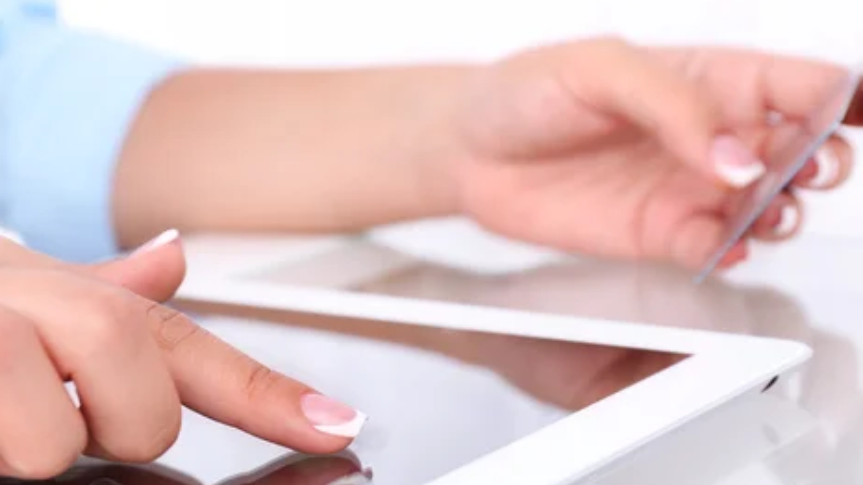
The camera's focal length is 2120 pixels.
Q: The surface at (560, 12) is further than the surface at (63, 393) by how much?
A: 521 millimetres
Q: The blue sleeve cuff at pixel (71, 136) is further than the surface at (160, 435) by how much?
A: 398 millimetres
Q: From where this photo was taken, how far away is the surface at (769, 4)?
A: 979 millimetres
Q: Estimate how far the blue sleeve cuff at pixel (71, 136) lies from the surface at (560, 12) in the physical scene.
A: 263 millimetres
